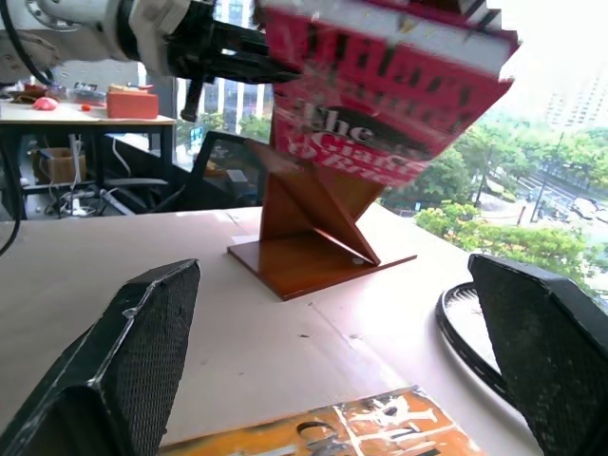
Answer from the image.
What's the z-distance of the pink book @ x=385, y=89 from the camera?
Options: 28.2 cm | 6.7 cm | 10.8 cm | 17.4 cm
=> 28.2 cm
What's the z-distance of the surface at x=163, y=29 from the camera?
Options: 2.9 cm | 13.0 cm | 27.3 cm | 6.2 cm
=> 27.3 cm
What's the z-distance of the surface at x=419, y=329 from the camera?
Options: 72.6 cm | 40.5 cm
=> 40.5 cm
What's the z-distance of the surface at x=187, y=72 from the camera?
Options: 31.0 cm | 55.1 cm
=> 31.0 cm
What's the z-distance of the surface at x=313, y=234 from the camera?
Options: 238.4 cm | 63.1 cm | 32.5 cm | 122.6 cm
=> 63.1 cm
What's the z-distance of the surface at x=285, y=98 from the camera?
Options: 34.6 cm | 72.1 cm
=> 34.6 cm
